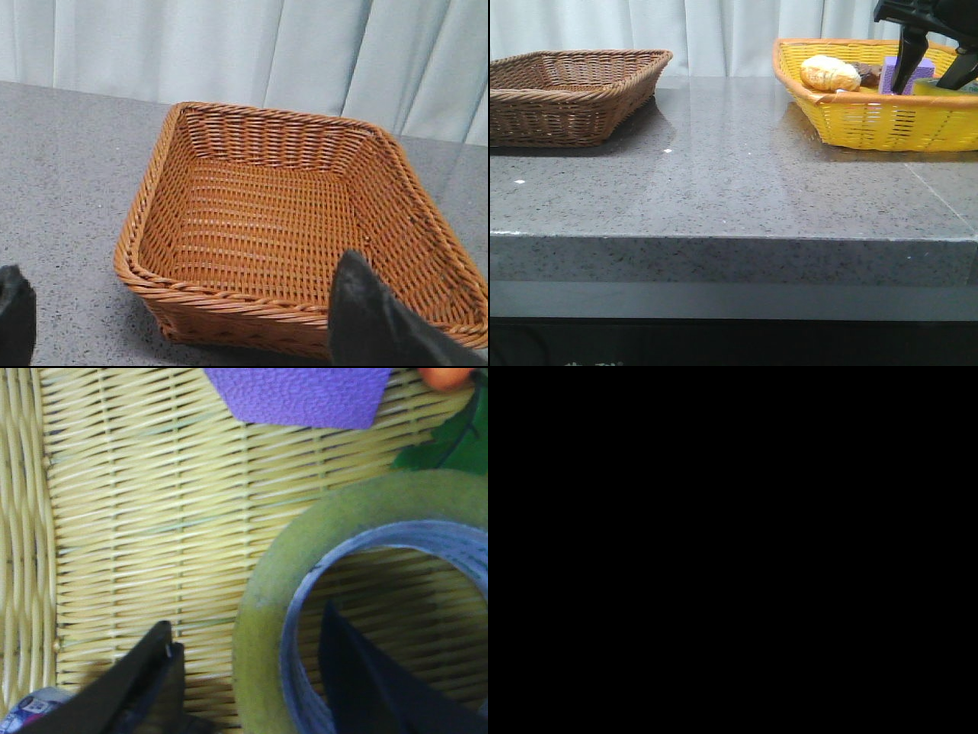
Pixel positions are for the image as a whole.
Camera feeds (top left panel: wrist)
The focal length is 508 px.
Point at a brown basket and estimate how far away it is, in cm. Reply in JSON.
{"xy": [298, 227], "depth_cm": 48.1}
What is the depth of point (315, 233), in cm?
47.4
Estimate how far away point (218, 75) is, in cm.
74.9
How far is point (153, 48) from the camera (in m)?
0.735
